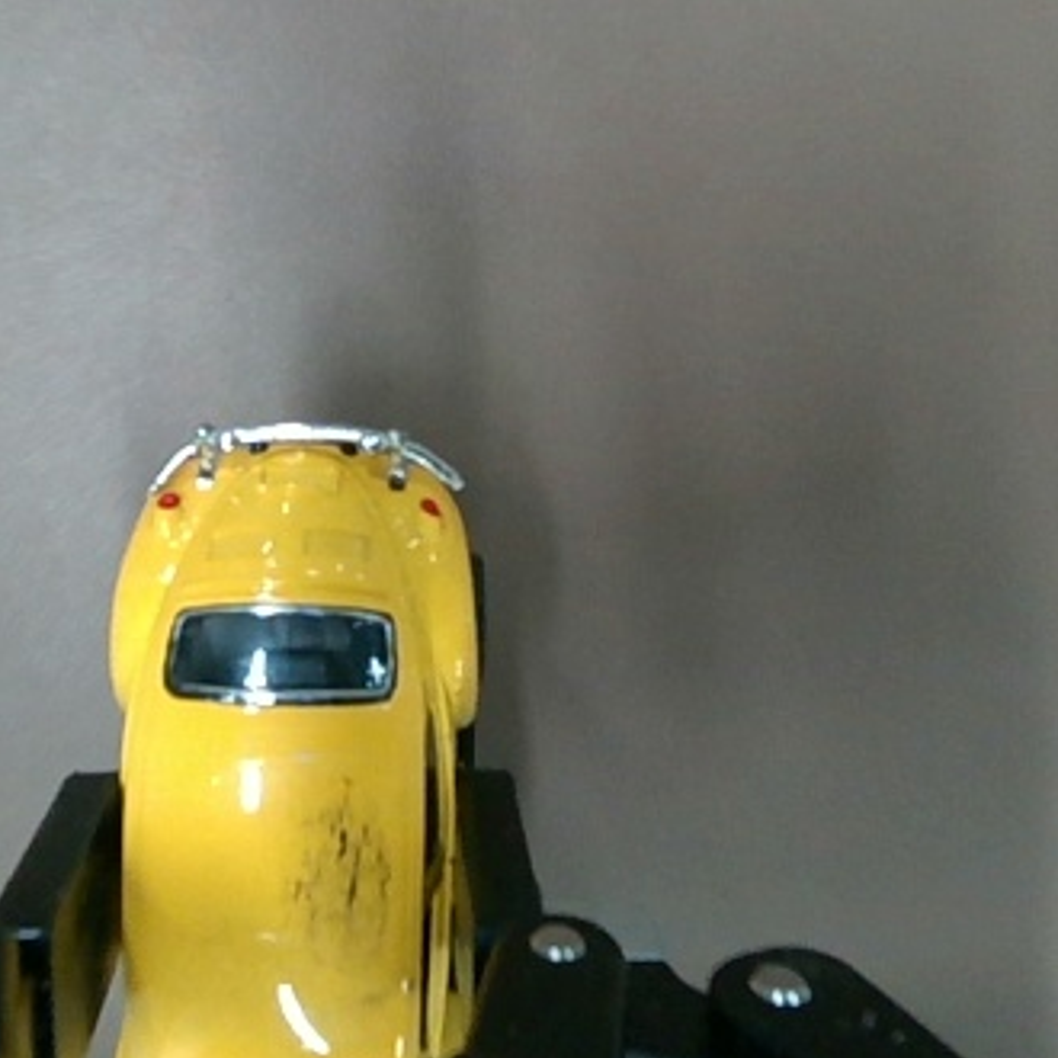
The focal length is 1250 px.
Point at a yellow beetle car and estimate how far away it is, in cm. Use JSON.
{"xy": [293, 613], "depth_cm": 13.9}
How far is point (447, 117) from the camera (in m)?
0.230
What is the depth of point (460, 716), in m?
0.150
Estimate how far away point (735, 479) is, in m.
0.235
